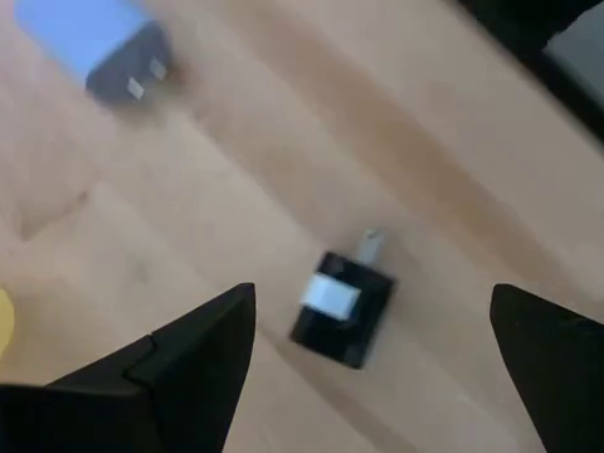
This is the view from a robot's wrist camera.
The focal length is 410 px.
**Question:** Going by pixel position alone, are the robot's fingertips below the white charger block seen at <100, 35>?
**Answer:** yes

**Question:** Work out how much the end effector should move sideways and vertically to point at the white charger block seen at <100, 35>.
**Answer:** 11.6 cm to the left, 7.5 cm up

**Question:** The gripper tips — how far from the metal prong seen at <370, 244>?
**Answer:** 9.1 cm

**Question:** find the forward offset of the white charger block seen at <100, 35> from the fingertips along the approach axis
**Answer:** 9.9 cm

